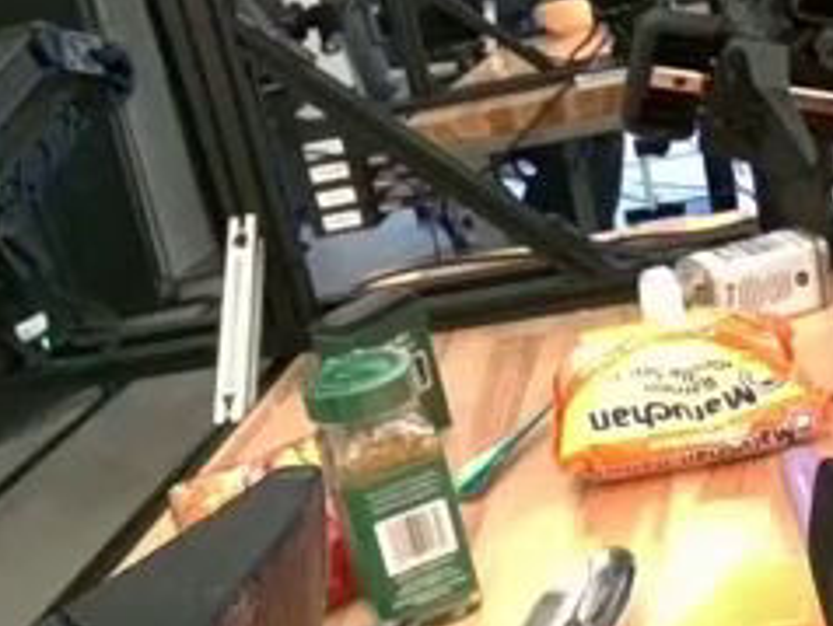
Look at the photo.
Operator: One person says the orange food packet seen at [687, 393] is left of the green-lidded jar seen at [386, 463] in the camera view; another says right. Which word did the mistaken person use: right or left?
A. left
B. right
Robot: A
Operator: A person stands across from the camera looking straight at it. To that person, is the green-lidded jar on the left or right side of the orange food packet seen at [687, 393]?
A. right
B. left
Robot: A
